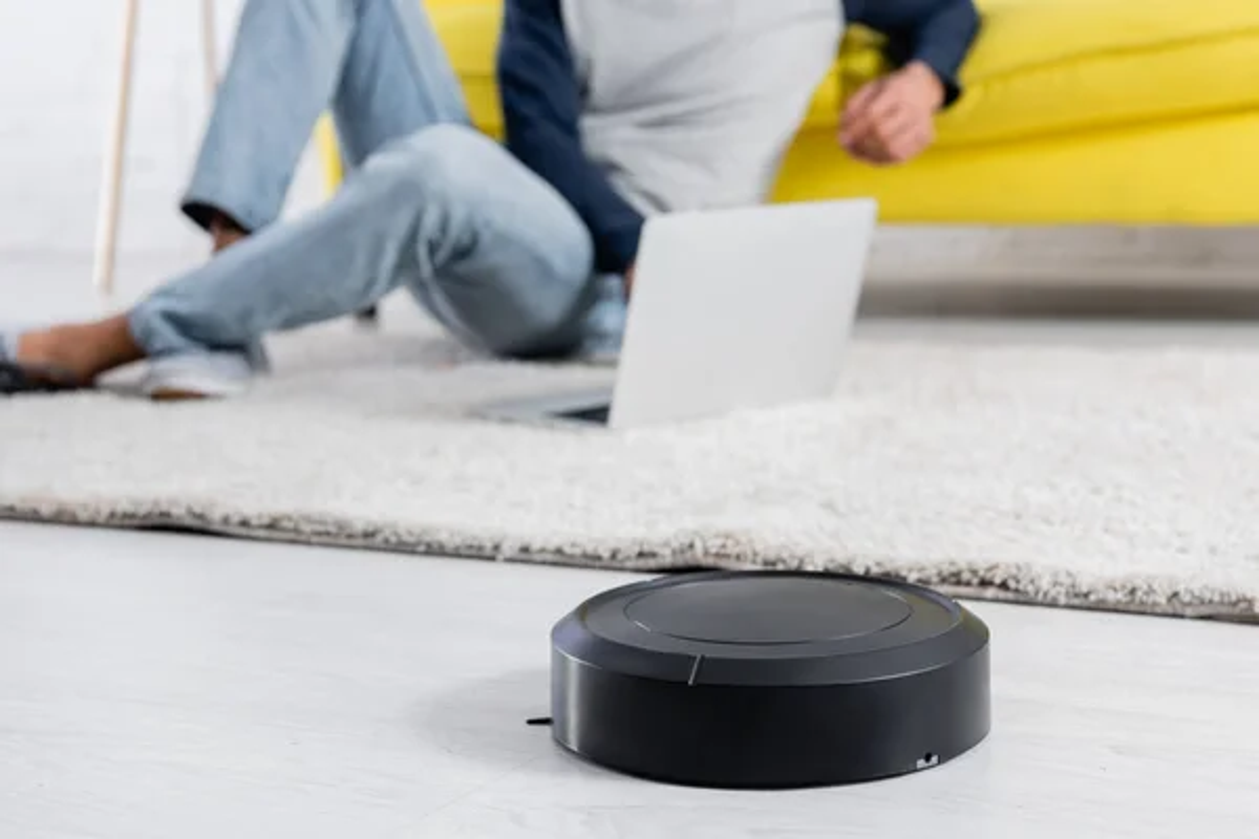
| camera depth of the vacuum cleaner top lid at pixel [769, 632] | 6.7 feet. |
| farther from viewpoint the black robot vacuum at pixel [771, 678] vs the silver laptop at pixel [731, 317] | The silver laptop. |
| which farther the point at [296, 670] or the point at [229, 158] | The point at [229, 158]. |
